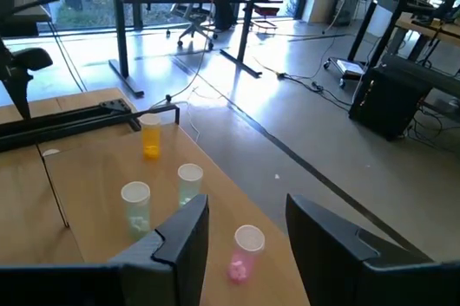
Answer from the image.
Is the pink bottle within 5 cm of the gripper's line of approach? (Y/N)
N.
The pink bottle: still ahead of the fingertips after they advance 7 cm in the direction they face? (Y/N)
Y.
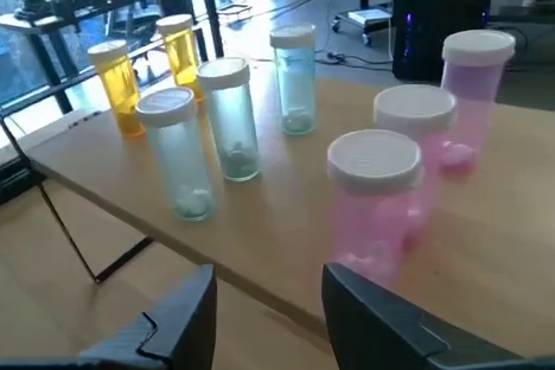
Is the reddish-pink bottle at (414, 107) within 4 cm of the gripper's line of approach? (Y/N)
N.
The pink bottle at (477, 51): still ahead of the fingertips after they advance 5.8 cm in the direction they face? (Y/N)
Y.
